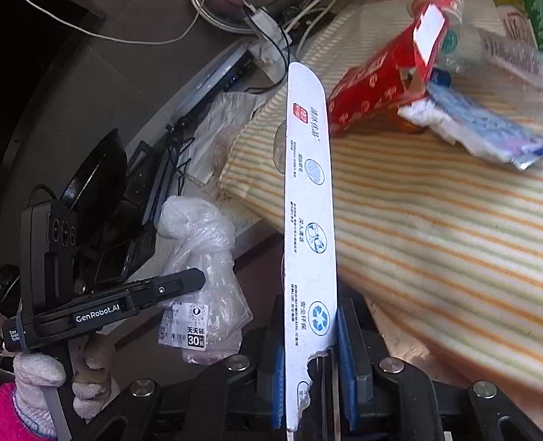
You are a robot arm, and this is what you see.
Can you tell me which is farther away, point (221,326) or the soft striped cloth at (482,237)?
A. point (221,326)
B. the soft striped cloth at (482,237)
A

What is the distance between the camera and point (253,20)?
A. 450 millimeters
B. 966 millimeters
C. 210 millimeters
A

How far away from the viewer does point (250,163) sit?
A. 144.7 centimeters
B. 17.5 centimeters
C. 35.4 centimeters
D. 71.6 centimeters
C

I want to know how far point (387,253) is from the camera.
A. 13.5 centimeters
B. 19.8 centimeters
B

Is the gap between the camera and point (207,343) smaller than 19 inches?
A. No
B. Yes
B

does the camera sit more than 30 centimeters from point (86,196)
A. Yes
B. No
A

